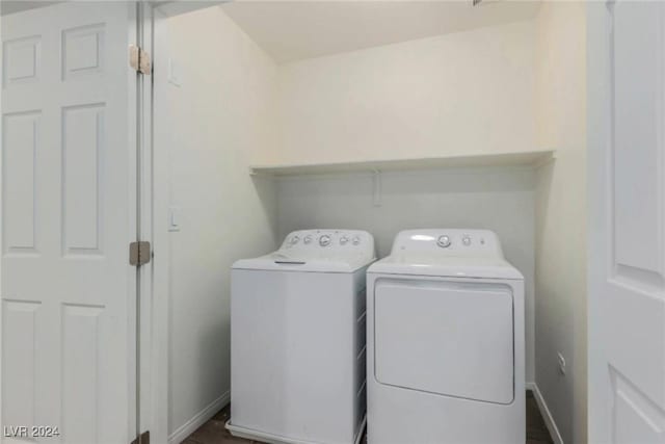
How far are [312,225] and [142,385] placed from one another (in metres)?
1.55

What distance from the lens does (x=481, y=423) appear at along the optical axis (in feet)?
4.46

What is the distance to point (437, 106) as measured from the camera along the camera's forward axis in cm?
227

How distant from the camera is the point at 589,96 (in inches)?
31.1

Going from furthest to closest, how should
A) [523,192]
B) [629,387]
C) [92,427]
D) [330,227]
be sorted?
[330,227] > [523,192] > [92,427] > [629,387]

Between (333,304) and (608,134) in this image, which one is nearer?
(608,134)

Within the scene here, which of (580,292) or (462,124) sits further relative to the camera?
(462,124)

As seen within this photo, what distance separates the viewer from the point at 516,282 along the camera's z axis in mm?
1350

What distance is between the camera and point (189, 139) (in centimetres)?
168

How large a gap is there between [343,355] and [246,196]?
1263mm

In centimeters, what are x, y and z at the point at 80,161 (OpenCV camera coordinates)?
(-98, -23, 122)

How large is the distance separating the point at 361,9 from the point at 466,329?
6.35ft

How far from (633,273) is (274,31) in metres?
2.35

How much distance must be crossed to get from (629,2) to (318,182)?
2036 millimetres

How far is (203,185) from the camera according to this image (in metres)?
1.78

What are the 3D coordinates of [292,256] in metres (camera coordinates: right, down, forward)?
(-0.25, 0.22, 1.99)

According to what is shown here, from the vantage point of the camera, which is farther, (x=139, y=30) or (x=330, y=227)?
(x=330, y=227)

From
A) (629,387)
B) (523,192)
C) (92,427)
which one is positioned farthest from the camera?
(523,192)

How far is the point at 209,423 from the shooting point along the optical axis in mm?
1771

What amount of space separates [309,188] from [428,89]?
3.82 ft

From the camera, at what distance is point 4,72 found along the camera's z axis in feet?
4.26

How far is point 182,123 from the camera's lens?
1629 millimetres

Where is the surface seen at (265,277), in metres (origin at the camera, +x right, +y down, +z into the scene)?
(-0.35, 0.29, 1.64)
